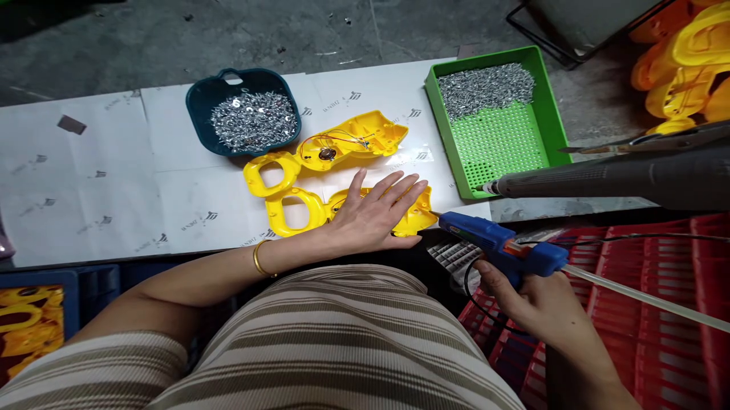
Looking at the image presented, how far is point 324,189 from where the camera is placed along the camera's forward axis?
286 millimetres

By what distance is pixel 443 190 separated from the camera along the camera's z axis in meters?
0.29

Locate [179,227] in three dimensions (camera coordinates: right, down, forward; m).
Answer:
(-0.302, 0.047, 0.292)

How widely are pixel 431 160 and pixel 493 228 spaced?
6.43 inches

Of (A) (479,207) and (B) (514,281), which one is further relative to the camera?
(A) (479,207)

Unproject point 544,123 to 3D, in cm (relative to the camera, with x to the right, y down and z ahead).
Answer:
(24.9, -15.4, 26.3)

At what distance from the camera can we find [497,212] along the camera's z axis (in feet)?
0.95

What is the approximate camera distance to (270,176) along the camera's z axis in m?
0.28

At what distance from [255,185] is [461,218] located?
10.40 inches

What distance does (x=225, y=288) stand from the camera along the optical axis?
0.20m

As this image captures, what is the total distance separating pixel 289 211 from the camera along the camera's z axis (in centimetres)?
28.6

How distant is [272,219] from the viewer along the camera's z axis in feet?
0.83

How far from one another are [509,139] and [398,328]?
1.126 feet

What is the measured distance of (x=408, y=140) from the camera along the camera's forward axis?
28.2cm

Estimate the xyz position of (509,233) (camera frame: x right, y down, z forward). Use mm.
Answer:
(126, 34, 166)

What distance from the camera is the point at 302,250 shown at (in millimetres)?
204

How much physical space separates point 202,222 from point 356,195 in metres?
0.26

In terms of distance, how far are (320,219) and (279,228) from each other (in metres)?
0.06

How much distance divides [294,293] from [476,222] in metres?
0.20
